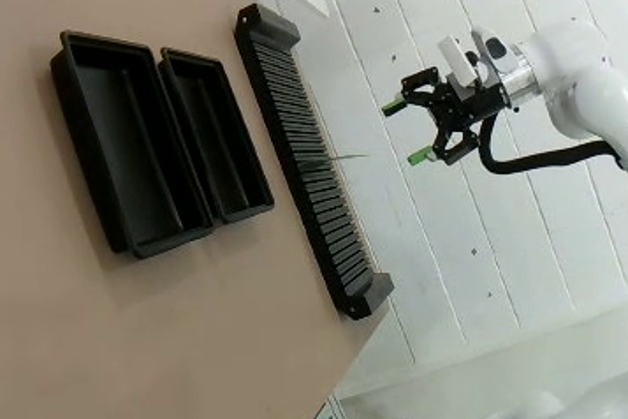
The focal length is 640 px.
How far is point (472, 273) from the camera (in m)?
2.09
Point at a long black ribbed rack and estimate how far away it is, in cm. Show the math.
Position in the image: (266, 34)
Edge pixels: (255, 6), (370, 314)
Size in the image = √((370 - 255)² + (314 - 6)²) = 329 px
Physical size ≈ 47.2 cm
Distance from the camera = focal length · physical size / size in the image = 640 · 47.2 / 329 = 91.8 cm
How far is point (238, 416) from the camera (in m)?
0.55
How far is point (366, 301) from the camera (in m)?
0.90
